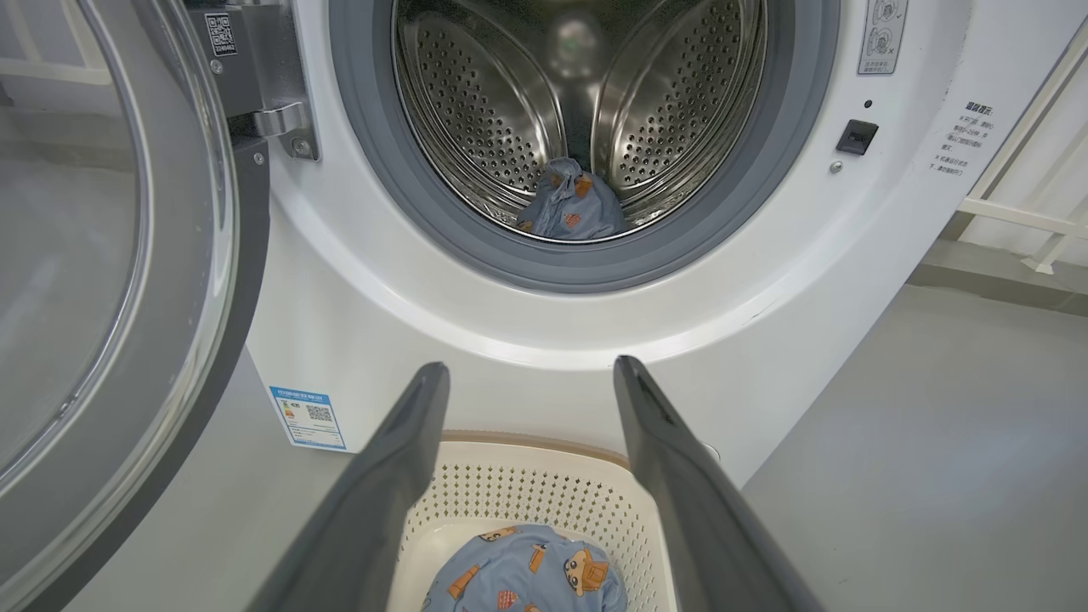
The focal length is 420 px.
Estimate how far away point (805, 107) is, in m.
0.29
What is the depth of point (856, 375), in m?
0.85
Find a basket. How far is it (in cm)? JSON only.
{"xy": [504, 485], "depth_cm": 48.0}
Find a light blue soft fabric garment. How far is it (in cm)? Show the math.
Location: (523, 570)
Endpoints: (442, 568), (614, 568)
Apparent size = 614 − 442 = 172 px
Actual size ≈ 18.4 cm
Depth = focal length × actual size ÷ apparent size = 420 × 18.4 ÷ 172 = 44.9 cm
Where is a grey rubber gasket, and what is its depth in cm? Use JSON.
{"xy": [625, 262], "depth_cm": 38.9}
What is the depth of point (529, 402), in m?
0.46
